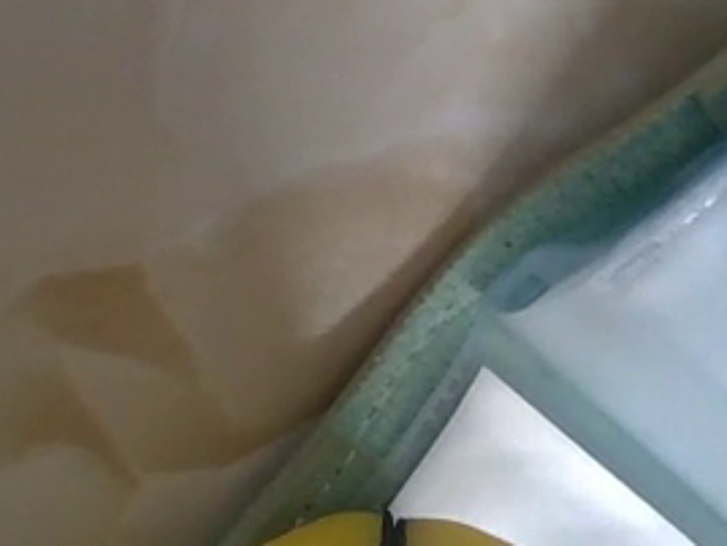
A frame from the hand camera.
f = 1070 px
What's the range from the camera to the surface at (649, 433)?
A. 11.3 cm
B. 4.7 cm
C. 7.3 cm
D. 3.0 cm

A

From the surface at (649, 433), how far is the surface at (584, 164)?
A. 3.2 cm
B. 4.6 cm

A

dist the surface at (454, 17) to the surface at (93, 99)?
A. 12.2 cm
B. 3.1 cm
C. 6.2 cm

B

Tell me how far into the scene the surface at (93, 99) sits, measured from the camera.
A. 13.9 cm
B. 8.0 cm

B

